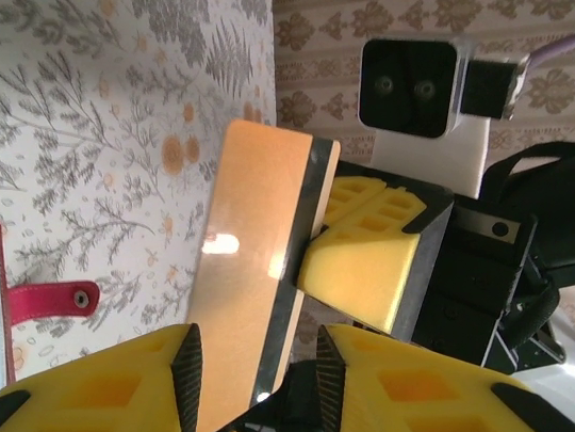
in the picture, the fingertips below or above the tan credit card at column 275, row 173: below
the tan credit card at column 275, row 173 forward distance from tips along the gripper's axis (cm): 2.6
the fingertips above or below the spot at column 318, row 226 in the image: below
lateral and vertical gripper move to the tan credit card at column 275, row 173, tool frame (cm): 0.4 to the right and 3.0 up
